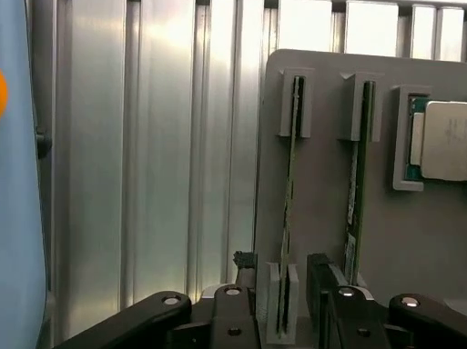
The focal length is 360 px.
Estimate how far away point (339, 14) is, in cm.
21.3
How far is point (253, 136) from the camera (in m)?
0.210
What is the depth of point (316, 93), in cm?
20.5
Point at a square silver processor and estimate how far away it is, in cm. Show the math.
Pixel: (457, 127)
Endpoints: (455, 180), (458, 102)
Size in pixels = sqrt((458 - 455)^2 + (180 - 102)^2) = 78 px
Actual size: about 4.3 cm
Distance from the camera = focal length * actual size / size in pixels = 360 * 4.3 / 78 = 19.8 cm
